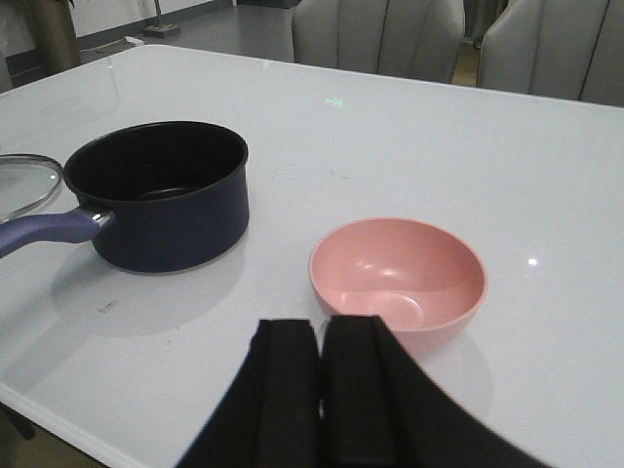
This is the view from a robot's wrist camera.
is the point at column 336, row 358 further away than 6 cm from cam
Yes.
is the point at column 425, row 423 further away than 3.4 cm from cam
Yes.
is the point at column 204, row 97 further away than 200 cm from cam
No.
